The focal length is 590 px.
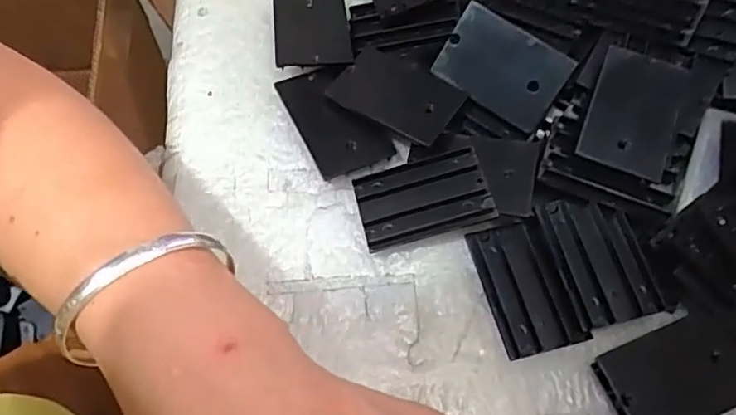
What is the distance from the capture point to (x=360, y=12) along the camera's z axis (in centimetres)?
29.9

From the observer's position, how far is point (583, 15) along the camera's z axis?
0.271 m

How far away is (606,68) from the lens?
0.847 ft

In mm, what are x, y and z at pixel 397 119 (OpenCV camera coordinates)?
(13, -40, 268)

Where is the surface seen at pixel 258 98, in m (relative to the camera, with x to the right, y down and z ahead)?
(-0.051, -0.051, 0.278)

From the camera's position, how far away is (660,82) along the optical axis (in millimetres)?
251

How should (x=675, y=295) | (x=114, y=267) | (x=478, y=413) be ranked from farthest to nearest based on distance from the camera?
(x=675, y=295)
(x=478, y=413)
(x=114, y=267)

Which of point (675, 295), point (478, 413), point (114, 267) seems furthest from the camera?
point (675, 295)

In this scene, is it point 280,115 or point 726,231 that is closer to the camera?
point 726,231

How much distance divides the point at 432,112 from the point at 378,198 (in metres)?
0.046

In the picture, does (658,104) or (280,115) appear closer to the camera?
(658,104)

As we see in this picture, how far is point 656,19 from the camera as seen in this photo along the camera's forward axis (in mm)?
267

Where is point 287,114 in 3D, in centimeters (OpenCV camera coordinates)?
(-3.7, -4.3, 27.2)

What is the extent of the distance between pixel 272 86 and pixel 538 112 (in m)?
0.122

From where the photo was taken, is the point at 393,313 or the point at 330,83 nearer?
the point at 393,313

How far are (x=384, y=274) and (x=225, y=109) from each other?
0.352 feet

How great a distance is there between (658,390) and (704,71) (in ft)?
0.455

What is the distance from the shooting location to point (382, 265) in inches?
9.82

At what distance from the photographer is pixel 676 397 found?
0.739ft

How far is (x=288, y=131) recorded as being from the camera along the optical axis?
27.1cm

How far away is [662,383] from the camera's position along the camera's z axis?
0.739 feet

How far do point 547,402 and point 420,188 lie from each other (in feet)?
0.318

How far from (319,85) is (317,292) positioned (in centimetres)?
9.9
